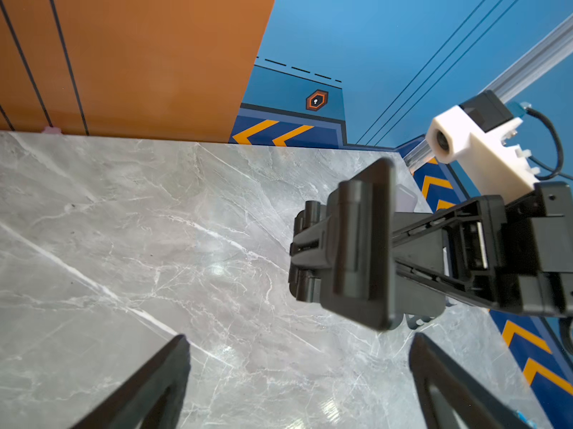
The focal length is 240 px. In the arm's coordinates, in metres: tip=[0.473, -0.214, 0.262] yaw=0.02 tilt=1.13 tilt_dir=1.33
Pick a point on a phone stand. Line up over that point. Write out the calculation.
Phone stand: pixel (356, 252)
Spot straight below the gripper: (201, 371)
Offset right in the picture ≈ 0.014 m
Offset up in the picture ≈ 0.032 m
Picture right, in the arm's axes = (cos(yaw), sin(yaw)) = (cos(0.02), sin(0.02)) = (1.000, 0.020)
Picture up, in the arm's axes = (-sin(yaw), cos(yaw)) = (-0.020, 1.000)
Move = offset right × picture right + offset up × picture up = 0.014 × (1.000, 0.020) + 0.032 × (-0.020, 1.000) = (0.013, 0.032) m
Goal = tip + move = (0.473, -0.214) + (0.013, 0.032) = (0.486, -0.182) m
Distance to move = √(0.013² + 0.032²) = 0.035 m
Lined up before moving (within 0.02 m)? 0.035 ≥ 0.02, so no
